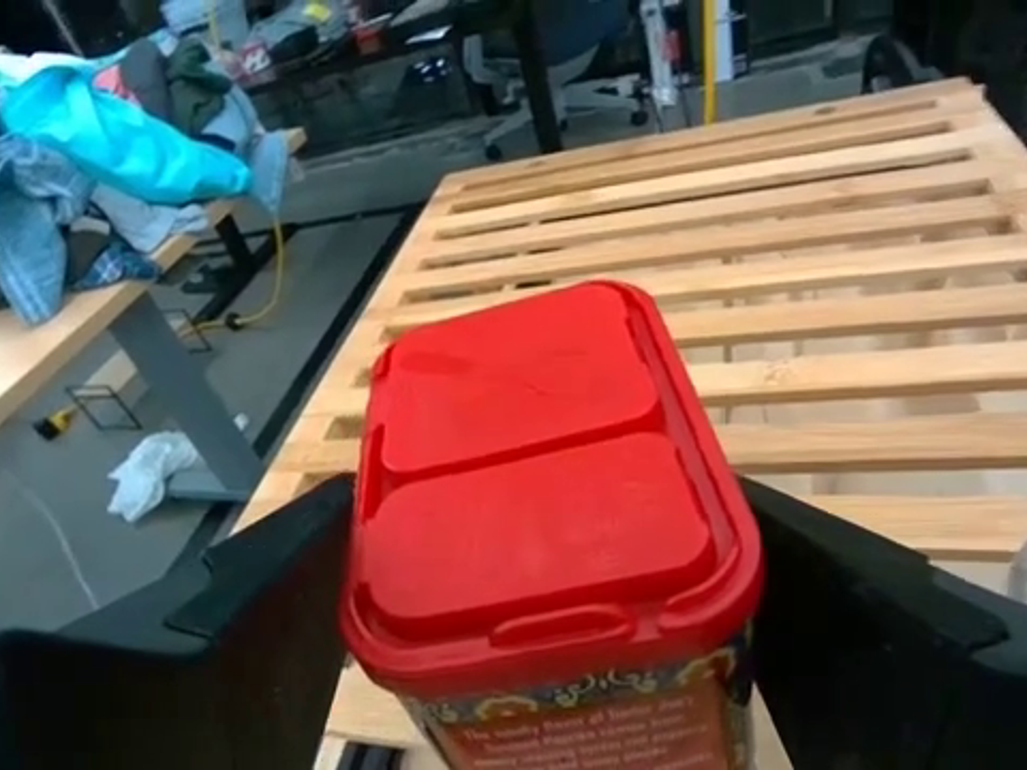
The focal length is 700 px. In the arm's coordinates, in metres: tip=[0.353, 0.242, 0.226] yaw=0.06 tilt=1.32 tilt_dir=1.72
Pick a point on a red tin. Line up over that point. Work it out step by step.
Red tin: at (548, 463)
Where the gripper would land: (521, 513)
Gap right in the picture ≈ 0.007 m
Gap up in the picture ≈ -0.010 m (as if seen from straight overhead; perspective puts the point's pixel above the landing spot)
Picture right, in the arm's axes = (cos(yaw), sin(yaw)) = (cos(0.06), sin(0.06)) = (0.998, 0.060)
Picture up, in the arm's axes = (-sin(yaw), cos(yaw)) = (-0.060, 0.998)
Move = gap right × picture right + gap up × picture up = 0.007 × (0.998, 0.060) + (-0.010) × (-0.060, 0.998) = (0.008, -0.010) m
Target = tip + move = (0.353, 0.242) + (0.008, -0.010) = (0.361, 0.232) m
Length of the move = √(0.008² + (-0.010)²) = 0.013 m
Lined up to begin with (within 0.02 m)? 0.013 < 0.02, so yes
